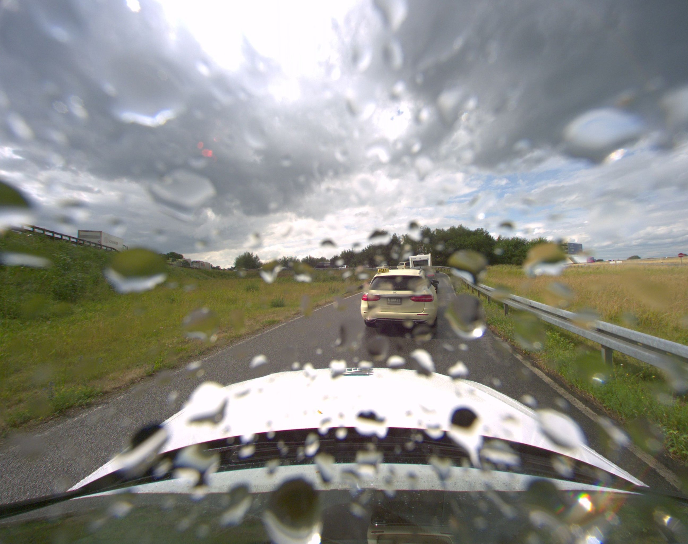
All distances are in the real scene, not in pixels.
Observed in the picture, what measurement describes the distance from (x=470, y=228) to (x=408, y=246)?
655 inches

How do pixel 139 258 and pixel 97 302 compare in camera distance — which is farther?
pixel 139 258

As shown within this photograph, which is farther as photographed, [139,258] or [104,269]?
[139,258]

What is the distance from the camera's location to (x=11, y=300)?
823 cm

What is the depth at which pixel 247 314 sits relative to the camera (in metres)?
9.52

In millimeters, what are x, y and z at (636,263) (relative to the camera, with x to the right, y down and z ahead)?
(36282, -875, 32472)

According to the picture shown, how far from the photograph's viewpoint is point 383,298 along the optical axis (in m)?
5.63

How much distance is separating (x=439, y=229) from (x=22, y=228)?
7699 centimetres

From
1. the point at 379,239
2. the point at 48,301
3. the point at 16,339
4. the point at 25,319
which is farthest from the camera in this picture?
the point at 379,239

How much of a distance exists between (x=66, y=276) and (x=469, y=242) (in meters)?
62.8

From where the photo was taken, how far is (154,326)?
24.6ft

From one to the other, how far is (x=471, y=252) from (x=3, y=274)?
64.1m

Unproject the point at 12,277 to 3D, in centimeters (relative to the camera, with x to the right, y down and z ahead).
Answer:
(-1197, 25, 915)

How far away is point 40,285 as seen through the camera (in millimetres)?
10245

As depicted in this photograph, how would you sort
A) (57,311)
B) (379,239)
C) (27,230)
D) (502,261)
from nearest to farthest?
(57,311) < (27,230) < (502,261) < (379,239)

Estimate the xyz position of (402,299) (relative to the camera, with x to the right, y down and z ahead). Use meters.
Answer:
(1.20, 0.64, 5.76)

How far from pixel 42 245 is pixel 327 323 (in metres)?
24.5

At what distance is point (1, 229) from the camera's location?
17208mm

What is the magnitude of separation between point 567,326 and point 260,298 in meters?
14.5

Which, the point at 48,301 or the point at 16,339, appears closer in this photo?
the point at 16,339

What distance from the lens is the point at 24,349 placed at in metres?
5.68

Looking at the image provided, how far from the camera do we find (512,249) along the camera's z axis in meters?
62.3

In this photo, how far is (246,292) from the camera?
16.7 metres
